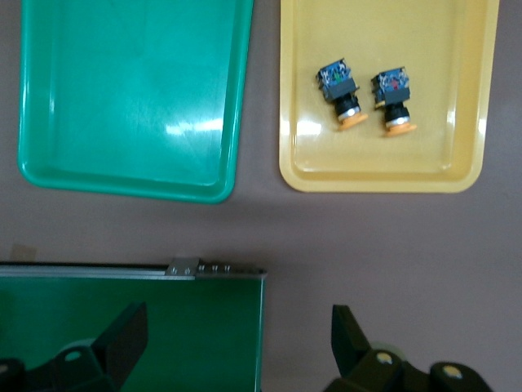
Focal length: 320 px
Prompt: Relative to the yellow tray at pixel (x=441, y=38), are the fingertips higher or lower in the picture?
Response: In the picture, the fingertips appear lower than the yellow tray at pixel (x=441, y=38).

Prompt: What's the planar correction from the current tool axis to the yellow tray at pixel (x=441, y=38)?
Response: In the gripper's own frame, pointing the fingers straight at the yellow tray at pixel (x=441, y=38) calls for a shift of 245mm to the right and 236mm up.

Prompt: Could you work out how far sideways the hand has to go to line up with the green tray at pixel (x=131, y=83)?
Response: Roughly 148mm to the left for the green tray at pixel (x=131, y=83).

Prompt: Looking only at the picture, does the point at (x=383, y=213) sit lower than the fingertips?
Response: Nope.

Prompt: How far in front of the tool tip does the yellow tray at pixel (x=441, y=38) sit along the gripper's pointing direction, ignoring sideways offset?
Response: The yellow tray at pixel (x=441, y=38) is 269mm ahead.

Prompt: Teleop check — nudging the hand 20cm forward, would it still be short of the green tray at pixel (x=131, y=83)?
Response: Yep.

